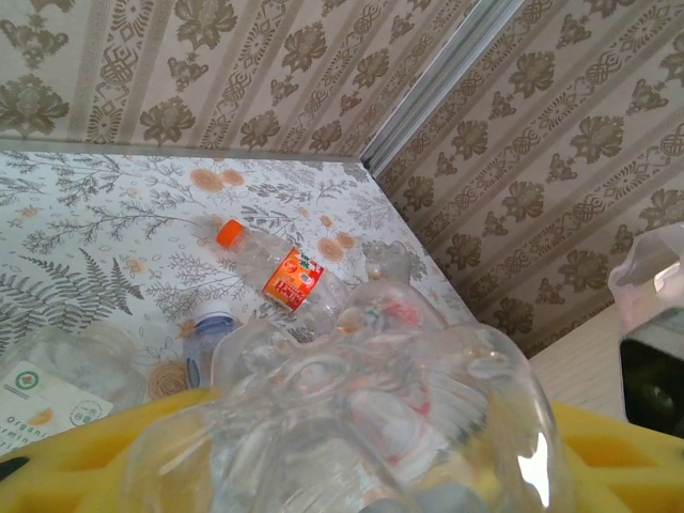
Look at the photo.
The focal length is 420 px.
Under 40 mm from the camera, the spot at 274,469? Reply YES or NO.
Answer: NO
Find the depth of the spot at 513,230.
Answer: 69.0 cm or so.
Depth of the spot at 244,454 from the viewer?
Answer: 6.9 cm from the camera.
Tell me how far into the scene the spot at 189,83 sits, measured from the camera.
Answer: It's 48.1 cm away.
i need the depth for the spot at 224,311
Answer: The depth is 36.4 cm.
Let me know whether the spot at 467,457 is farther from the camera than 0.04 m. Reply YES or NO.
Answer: YES
